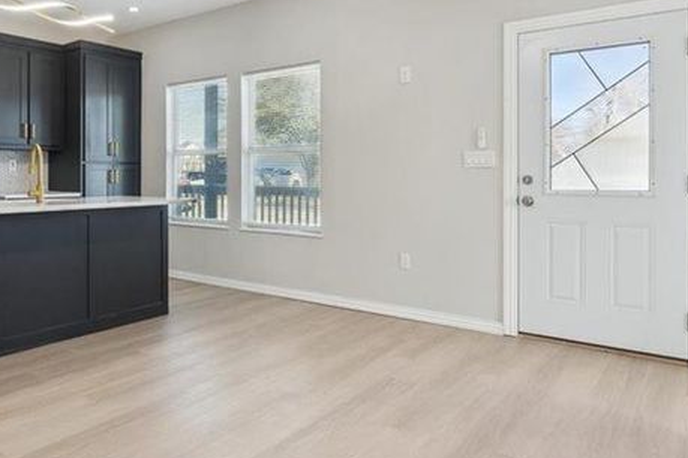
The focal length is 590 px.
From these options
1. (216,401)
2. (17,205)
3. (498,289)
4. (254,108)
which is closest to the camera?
(216,401)

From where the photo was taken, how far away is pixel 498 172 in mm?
4275

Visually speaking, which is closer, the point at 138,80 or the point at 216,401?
the point at 216,401

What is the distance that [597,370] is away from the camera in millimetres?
3684

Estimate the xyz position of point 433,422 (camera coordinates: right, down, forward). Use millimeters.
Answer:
(369, 855, 2817)

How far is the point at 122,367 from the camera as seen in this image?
328 cm

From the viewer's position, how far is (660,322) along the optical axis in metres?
3.89

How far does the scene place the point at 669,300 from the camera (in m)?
3.86

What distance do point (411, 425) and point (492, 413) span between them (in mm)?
432

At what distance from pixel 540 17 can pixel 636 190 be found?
125cm

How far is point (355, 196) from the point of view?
16.1ft

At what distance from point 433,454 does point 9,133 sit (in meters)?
4.93

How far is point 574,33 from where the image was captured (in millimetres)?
3979

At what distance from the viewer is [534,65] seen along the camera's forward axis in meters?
4.10

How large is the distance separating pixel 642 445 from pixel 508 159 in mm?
2006

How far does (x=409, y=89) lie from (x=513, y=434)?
105 inches

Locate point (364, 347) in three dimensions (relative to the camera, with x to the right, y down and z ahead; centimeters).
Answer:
(10, 75, 391)

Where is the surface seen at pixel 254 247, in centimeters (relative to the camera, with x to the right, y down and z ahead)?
(-88, 17, 552)

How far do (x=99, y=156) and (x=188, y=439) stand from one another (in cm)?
427

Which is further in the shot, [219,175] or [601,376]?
[219,175]

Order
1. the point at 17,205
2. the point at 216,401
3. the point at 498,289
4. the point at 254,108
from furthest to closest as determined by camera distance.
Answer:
1. the point at 254,108
2. the point at 498,289
3. the point at 17,205
4. the point at 216,401

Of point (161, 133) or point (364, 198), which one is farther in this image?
point (161, 133)

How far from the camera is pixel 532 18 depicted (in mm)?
4067
